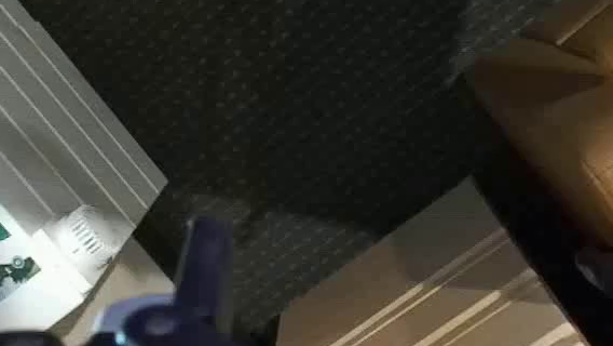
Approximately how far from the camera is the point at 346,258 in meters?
1.470

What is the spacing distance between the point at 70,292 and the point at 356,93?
0.719m

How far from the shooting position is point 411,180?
1426 mm

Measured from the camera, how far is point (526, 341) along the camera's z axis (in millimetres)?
801

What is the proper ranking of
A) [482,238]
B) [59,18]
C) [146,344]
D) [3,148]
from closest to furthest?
[146,344], [3,148], [482,238], [59,18]

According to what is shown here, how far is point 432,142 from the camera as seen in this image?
1.408 m

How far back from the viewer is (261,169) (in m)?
1.435

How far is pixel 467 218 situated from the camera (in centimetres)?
120.2

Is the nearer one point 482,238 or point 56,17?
point 482,238

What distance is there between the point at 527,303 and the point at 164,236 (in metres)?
0.793

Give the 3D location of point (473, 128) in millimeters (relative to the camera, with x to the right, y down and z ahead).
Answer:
(295, -79, 1397)

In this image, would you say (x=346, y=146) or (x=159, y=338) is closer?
(x=159, y=338)

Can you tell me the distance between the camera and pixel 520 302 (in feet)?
2.859

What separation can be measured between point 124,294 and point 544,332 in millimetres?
678

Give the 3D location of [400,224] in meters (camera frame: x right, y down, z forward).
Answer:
(0.173, 0.094, 1.449)

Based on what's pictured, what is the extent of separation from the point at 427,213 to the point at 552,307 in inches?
21.51

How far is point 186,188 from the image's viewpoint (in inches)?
57.11

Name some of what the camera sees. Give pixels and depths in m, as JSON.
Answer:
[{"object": "dark carpet", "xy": [258, 87], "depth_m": 1.399}, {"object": "wooden cabinet", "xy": [443, 303], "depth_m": 1.006}]
